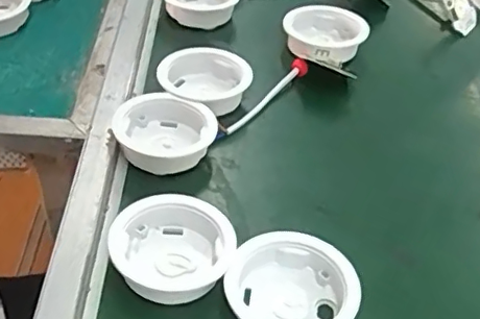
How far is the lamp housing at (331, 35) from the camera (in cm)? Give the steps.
Edges: (282, 20), (368, 37)
Physical size ≈ 7.8 cm
Size in the image = √((368 - 282)² + (37 - 20)²) = 88 px
Focal length ≈ 600 px
Distance from the camera = focal length · physical size / size in the image = 600 · 7.8 / 88 = 53.2 cm
